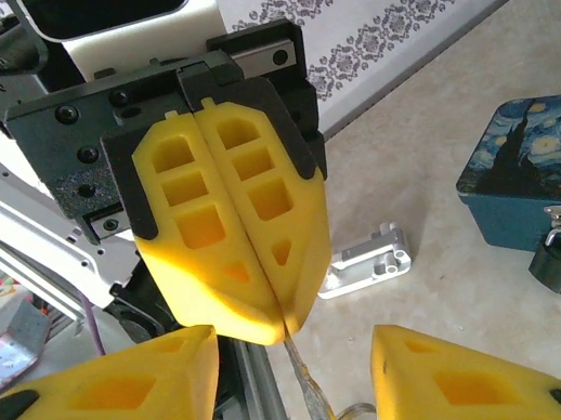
Operator: The spot occupied by the white bracket seen at x=368, y=260 is where the blue painted tin seen at x=552, y=165 needs to end up; what move in the camera's left/right, up/down and forward/back directions gets it there? Answer in cm. A rough figure will do.
Robot: 13 cm to the left, 10 cm down and 12 cm forward
Operator: The small black padlock seen at x=555, y=256 is the destination. Which way should the white bracket seen at x=368, y=260 be pushed: left or right?
Robot: right
Operator: Is advancing the gripper 10 cm too little to take its fingertips up to the small black padlock seen at x=555, y=256?
Robot: yes
Operator: If the robot picked up the small black padlock seen at x=555, y=256, which way would it have to carry it in the image to reach the blue painted tin seen at x=552, y=165, down or up?
Robot: up
